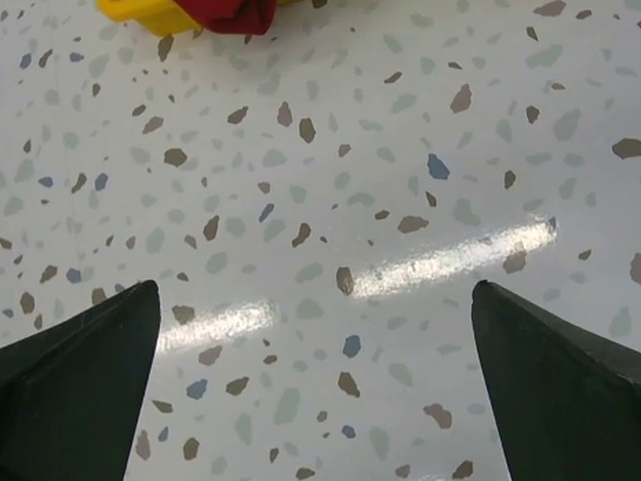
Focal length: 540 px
**Please tell me the depth of the surface at [556, 370] as seen from the camera.**
9.8 centimeters

**How much is the distance from the surface at [444, 189] to the surface at [381, 429]?**
16.8 centimeters

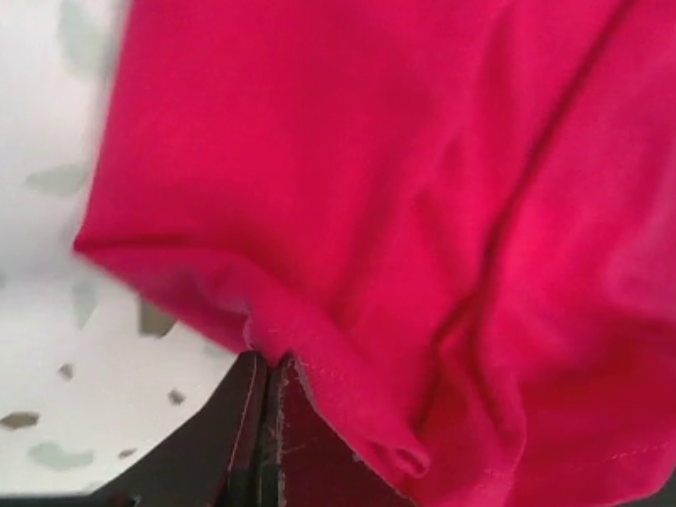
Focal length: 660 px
**Please tell me the depth of the surface at [553, 145] as seen from the camera.**
20.4 centimeters

**How much is the distance from the surface at [373, 359] to the surface at [553, 145]?**
8.7 centimeters

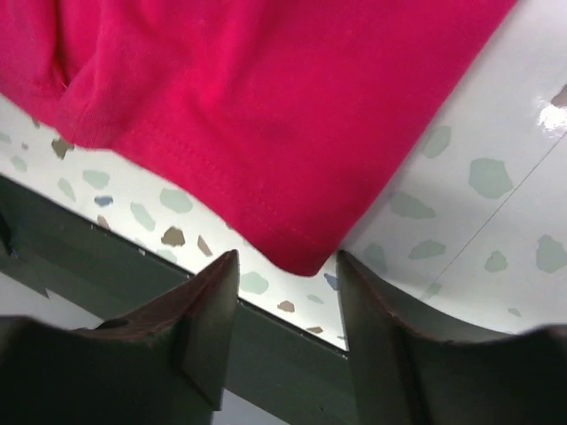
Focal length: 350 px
**Please tell me the depth of the surface at [540, 124] as seen from the camera.**
9.4 centimeters

**How much is the distance from the surface at [503, 282] to the surface at [393, 209]?**
4.9 centimeters

